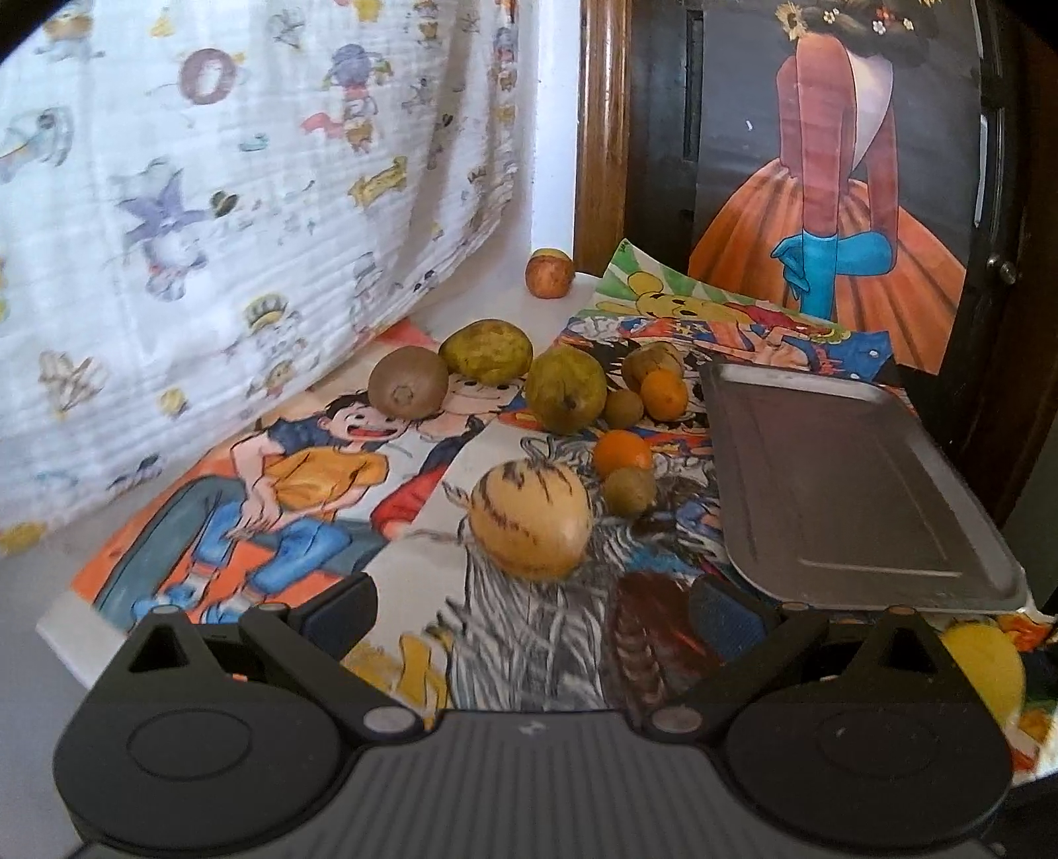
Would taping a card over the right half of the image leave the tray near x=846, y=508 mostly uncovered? no
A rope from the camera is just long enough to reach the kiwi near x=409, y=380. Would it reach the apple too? no
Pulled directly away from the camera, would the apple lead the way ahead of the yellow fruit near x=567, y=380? yes
